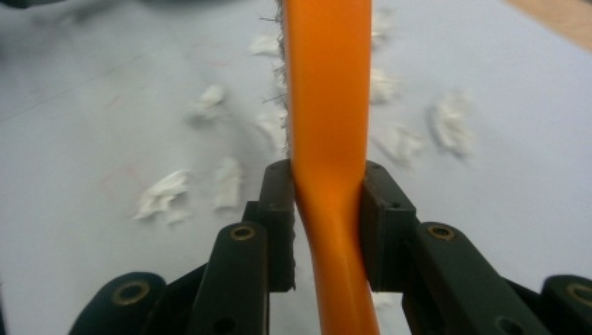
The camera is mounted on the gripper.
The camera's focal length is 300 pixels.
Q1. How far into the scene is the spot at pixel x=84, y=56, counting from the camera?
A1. 30.4 cm

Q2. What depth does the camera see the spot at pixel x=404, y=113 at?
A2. 24.9 cm

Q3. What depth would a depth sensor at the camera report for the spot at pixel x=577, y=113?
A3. 24.0 cm

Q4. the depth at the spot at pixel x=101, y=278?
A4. 20.5 cm

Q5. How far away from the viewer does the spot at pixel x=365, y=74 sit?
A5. 8.5 cm

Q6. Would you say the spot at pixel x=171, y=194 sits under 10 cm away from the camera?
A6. no

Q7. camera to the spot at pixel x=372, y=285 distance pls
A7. 8.3 cm

